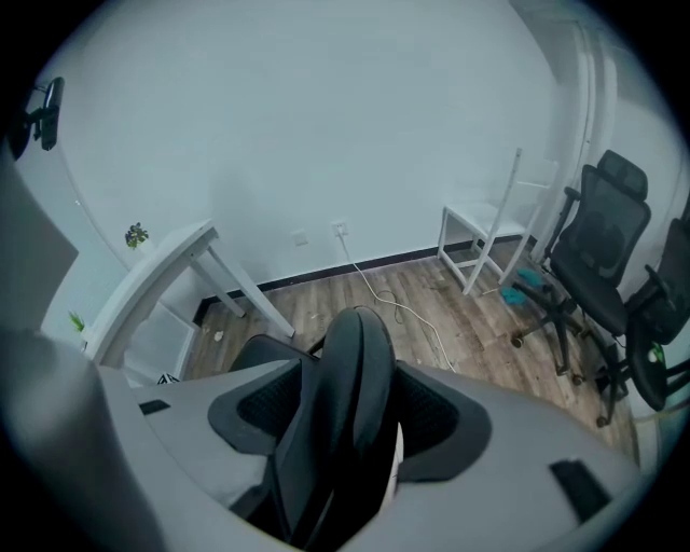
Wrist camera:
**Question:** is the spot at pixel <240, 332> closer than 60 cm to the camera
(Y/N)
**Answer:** N

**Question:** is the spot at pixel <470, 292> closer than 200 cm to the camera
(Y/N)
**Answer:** Y

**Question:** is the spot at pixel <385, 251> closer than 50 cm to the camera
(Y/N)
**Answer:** N

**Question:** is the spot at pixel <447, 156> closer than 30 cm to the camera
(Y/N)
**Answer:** N

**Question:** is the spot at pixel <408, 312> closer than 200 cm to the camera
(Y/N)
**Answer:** Y

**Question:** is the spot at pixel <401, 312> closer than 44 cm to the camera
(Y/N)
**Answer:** N

